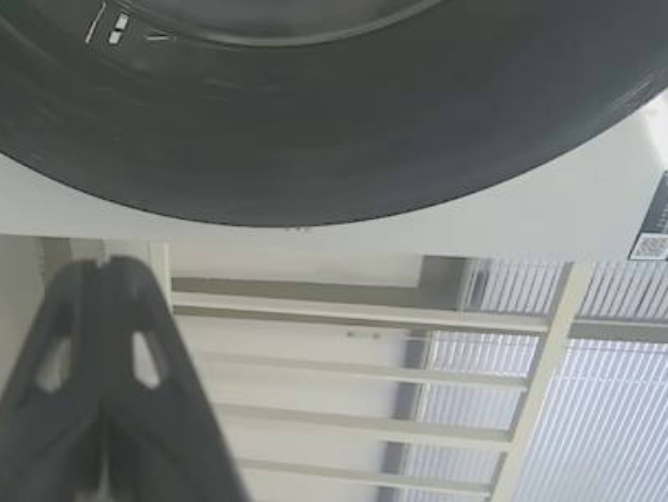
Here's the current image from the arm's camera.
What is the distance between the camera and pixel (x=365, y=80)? Roughly 38.3 centimeters from the viewpoint.
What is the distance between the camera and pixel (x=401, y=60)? Roughly 38.1 centimeters from the viewpoint.
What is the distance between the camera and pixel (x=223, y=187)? Roughly 38.9 centimeters from the viewpoint.
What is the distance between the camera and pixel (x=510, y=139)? Roughly 39.1 centimeters from the viewpoint.
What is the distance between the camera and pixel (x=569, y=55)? Roughly 37.3 centimeters from the viewpoint.
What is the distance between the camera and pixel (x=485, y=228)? Roughly 47.4 centimeters from the viewpoint.
